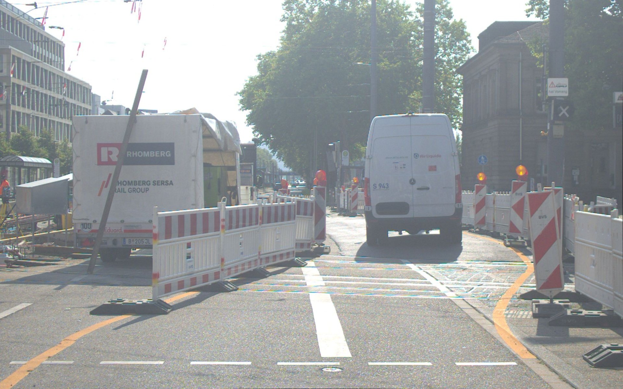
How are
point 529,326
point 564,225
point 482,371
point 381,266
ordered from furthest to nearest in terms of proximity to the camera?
point 381,266
point 564,225
point 529,326
point 482,371

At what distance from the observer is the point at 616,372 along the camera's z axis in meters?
8.32

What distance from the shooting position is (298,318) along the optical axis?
11.5 m

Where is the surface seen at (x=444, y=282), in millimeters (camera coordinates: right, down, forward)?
(1879, 1264, 15441)

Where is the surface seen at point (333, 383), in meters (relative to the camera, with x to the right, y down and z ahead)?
(0.18, 1.39, 8.03)

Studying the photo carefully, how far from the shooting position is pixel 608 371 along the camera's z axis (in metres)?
8.55

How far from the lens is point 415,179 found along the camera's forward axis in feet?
71.1

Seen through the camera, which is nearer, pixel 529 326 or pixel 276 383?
pixel 276 383

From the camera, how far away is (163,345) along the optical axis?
9.76 metres

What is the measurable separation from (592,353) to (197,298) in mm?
5403

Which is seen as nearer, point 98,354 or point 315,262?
point 98,354

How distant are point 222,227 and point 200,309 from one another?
156 cm

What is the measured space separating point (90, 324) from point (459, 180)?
1172cm

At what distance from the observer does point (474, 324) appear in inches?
436

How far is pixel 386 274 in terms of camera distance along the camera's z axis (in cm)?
1652

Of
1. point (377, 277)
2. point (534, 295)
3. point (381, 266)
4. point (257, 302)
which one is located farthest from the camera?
point (381, 266)

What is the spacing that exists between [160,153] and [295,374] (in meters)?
9.47

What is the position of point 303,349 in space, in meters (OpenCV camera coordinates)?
(-0.05, 1.37, 9.59)

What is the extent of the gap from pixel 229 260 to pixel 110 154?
4.20 metres

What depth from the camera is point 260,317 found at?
11.6m

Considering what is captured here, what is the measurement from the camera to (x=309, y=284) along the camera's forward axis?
596 inches

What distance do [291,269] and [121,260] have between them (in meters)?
3.28

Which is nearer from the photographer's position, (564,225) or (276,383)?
(276,383)
